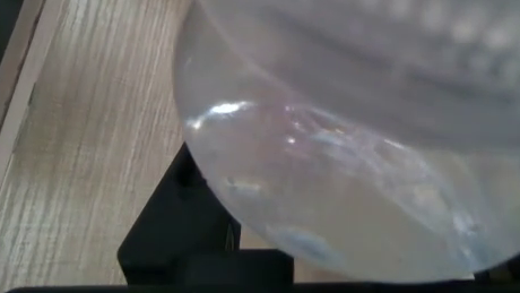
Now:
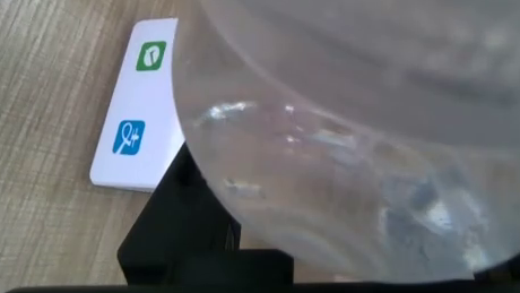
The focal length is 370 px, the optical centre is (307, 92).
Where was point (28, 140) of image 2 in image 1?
[162, 125]
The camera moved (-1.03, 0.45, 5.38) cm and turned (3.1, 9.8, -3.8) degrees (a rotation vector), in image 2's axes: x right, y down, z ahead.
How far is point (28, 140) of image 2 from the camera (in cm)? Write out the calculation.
Match in image 1: (162, 125)
Lens distortion: small
Without the rotation = (162, 125) rotated by (-3.1, -9.8, 3.8) degrees = (79, 136)
Shift in x = 79 - 28 = 51 px
Pixels from centre = 79 - 307 = -228 px
Depth = (focal length · move right - pixels from centre · move ahead) / shift = (370 · (-1.03) - (-228) · 5.38) / 51 = (-381.1 - (-1226.64)) / 51 = 845.54 / 51 = 16.6 cm
